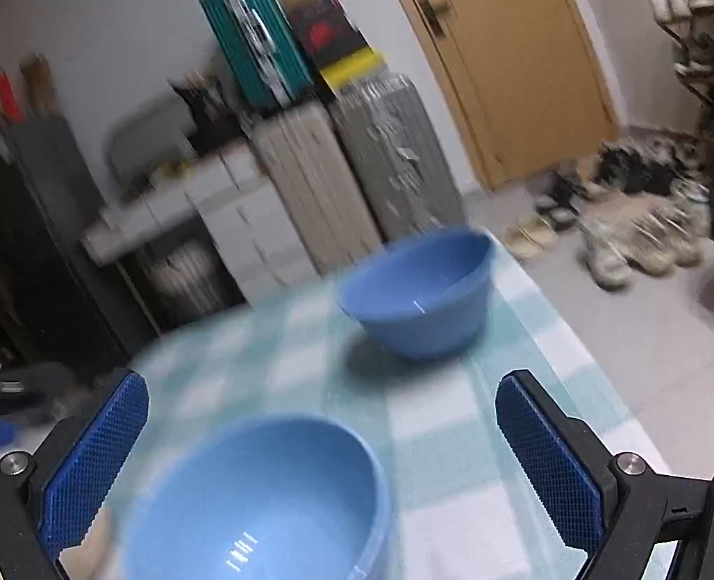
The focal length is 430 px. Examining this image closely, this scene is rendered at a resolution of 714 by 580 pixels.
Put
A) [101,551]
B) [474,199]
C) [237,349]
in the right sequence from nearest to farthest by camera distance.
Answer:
[101,551] < [237,349] < [474,199]

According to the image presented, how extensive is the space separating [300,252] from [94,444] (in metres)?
1.652

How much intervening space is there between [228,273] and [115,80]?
1.219 meters

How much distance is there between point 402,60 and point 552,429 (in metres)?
2.054

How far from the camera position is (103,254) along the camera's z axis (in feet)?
5.564

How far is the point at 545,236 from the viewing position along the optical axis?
1425mm

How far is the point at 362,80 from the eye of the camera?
1.527 meters

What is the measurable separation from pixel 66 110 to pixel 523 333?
2504 mm

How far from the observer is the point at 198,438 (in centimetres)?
45.9

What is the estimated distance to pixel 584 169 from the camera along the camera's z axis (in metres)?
1.770

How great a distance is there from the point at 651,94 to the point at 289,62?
5.645ft

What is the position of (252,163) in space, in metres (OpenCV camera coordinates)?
(-0.406, -0.493, 1.588)

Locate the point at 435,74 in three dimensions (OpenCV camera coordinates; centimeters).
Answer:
(39.4, -101.4, 183.3)

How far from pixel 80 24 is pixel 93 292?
4.885 ft

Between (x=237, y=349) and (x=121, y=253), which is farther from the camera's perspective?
(x=121, y=253)

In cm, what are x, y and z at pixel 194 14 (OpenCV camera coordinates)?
(-78.1, -134.9, 167.0)

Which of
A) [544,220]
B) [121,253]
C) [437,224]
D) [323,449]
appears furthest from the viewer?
[121,253]

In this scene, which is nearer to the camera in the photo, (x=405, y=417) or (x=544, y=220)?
(x=405, y=417)

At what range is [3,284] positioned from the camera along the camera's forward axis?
5.807 ft

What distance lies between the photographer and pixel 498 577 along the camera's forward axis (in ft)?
0.673

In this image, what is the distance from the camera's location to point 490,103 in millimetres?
1891

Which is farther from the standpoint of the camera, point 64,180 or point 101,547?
point 64,180

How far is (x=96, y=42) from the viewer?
5.525ft
